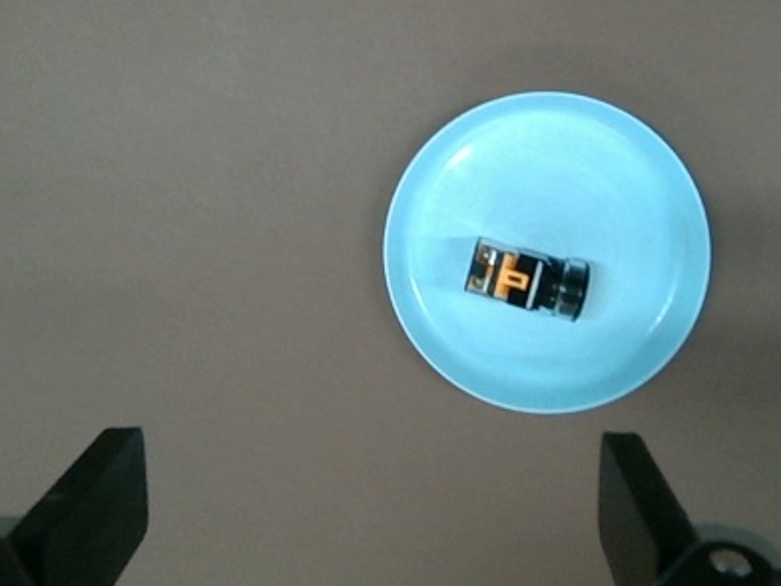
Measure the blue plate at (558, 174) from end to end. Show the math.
Actual size ≈ 18.7 cm
Endpoints: (385, 252), (710, 252)
Size in the image = 710 − 385 = 325 px
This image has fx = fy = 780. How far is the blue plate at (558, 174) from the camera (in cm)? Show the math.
Depth = focal length × actual size ÷ size in the image = 780 × 18.7 ÷ 325 = 44.9 cm
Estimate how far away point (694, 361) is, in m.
0.456
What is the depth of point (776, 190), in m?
0.447
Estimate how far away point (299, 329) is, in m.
0.483
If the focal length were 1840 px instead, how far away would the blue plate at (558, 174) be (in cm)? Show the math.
Depth = focal length × actual size ÷ size in the image = 1840 × 18.7 ÷ 325 = 105.9 cm
